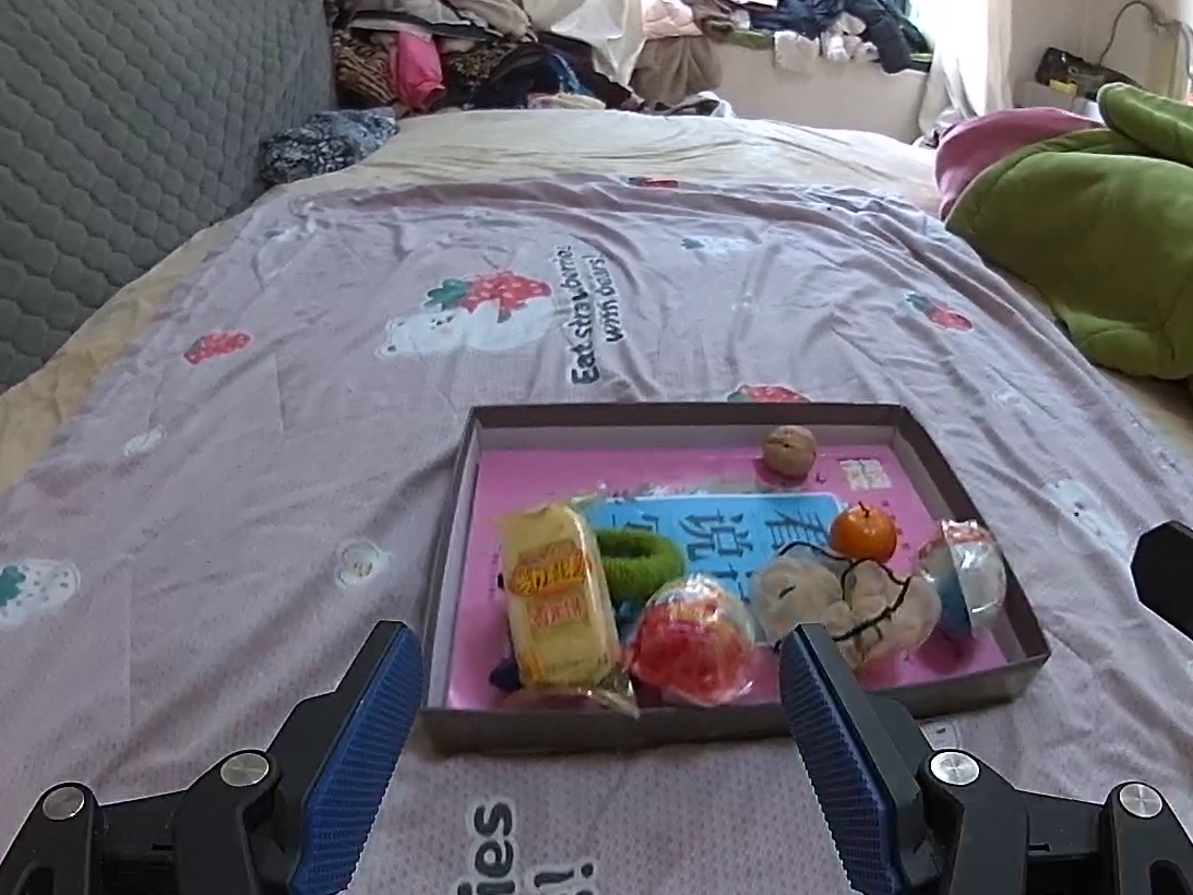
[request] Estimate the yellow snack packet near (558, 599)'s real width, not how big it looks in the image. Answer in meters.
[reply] 0.044
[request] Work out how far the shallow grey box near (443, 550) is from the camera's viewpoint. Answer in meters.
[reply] 0.341
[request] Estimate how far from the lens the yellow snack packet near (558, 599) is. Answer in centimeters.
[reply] 27.1
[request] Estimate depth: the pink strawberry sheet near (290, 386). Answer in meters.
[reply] 0.491
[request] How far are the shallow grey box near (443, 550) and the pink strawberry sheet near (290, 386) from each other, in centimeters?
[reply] 24.7
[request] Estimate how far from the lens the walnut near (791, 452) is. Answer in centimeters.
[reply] 41.4
